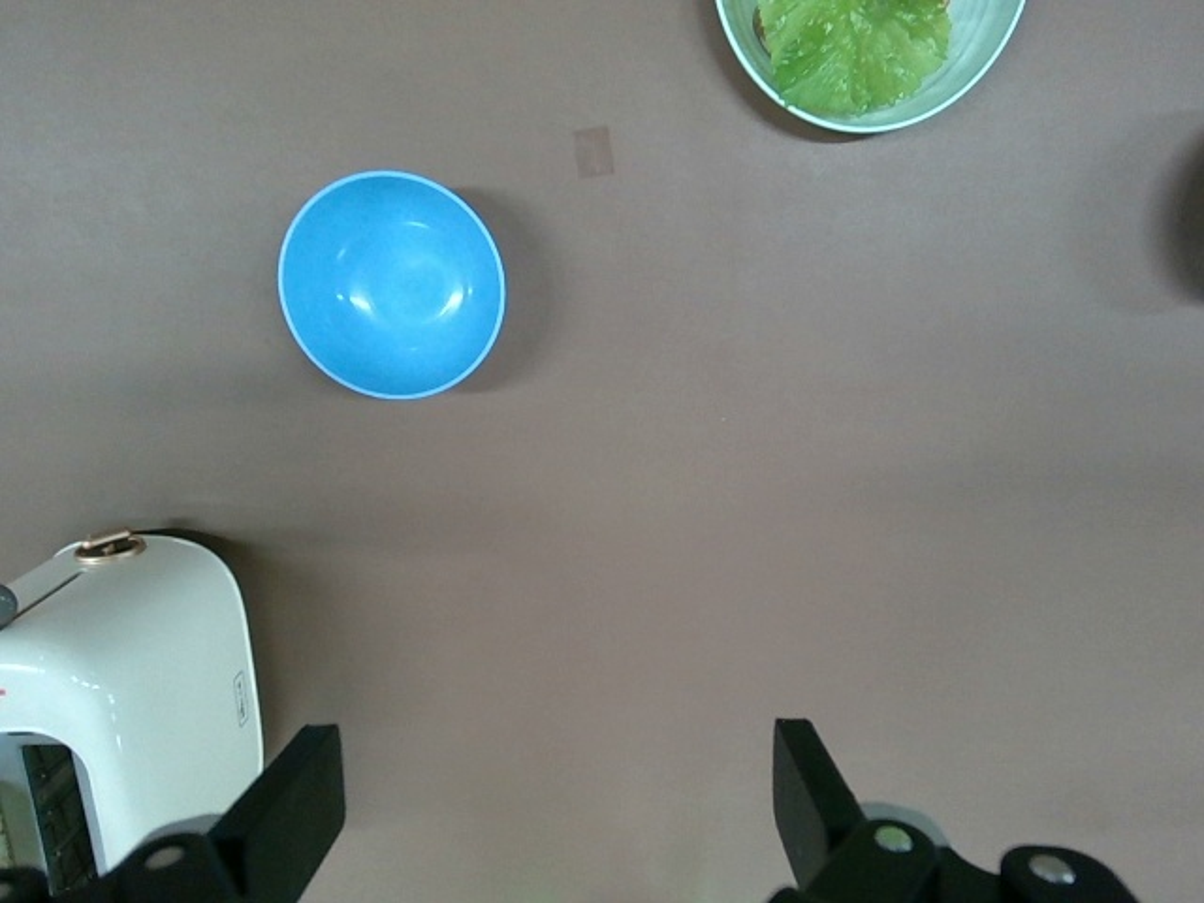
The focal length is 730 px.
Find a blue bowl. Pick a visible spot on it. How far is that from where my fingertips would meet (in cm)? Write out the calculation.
Where the fingertips would meet: pixel (562, 735), depth ≈ 16.4 cm
Blue bowl: pixel (390, 264), depth ≈ 46.9 cm
Forward = object depth − fingertip depth = 46.9 − 16.4 = 30.5 cm
Right of the fingertips ≈ -13.0 cm
Down from the fingertips ≈ -18.8 cm
Total distance = √(forward² + right² + down²) = √(30.5² + (-13.0)² + (-18.8)²) = 38.1 cm
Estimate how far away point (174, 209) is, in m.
0.467
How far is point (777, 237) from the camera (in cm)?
49.1
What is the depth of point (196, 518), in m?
0.523
